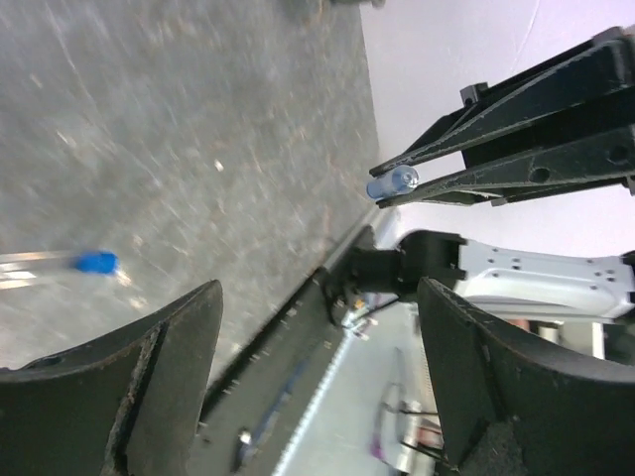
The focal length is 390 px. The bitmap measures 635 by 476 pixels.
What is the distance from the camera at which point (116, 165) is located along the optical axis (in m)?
0.227

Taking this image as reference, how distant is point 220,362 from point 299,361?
12.7 cm

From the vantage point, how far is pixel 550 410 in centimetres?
6.2

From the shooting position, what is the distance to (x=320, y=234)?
483 millimetres

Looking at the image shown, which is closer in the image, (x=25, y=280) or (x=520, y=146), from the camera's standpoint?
(x=25, y=280)

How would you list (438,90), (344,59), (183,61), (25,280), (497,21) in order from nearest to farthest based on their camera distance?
(25,280) → (183,61) → (344,59) → (497,21) → (438,90)

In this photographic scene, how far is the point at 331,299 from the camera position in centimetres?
48.5

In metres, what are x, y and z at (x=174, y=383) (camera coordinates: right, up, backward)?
(-0.039, -0.038, -0.101)

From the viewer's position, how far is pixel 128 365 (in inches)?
3.06

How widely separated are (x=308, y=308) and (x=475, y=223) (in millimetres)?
475

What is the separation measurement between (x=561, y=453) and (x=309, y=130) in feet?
1.419

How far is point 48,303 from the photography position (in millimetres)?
190

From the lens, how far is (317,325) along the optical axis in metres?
0.458

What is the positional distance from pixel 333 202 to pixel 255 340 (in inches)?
9.18

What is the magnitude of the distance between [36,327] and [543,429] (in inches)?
8.39

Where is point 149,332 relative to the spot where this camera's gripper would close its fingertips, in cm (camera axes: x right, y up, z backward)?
(-4.0, -0.4, 5.6)

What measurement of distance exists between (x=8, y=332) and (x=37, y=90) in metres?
0.116

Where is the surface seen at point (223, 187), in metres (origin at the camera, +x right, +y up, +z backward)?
(-0.081, 0.042, -0.315)

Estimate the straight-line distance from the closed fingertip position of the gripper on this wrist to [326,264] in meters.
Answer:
0.345

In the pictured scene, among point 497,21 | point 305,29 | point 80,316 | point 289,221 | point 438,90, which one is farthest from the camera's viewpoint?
point 438,90

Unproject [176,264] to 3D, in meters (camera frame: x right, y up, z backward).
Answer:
(-0.101, -0.017, -0.267)

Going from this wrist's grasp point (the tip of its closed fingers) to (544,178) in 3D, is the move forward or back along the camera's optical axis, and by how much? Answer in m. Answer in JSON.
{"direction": "forward", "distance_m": 0.041}

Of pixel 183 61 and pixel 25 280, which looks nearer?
pixel 25 280

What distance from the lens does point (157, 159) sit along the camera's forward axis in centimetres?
25.5

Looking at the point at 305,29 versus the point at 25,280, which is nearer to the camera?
the point at 25,280

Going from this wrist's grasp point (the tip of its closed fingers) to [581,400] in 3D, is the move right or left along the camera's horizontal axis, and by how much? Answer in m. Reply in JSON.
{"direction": "right", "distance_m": 0.038}

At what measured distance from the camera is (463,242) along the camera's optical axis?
19.17 inches
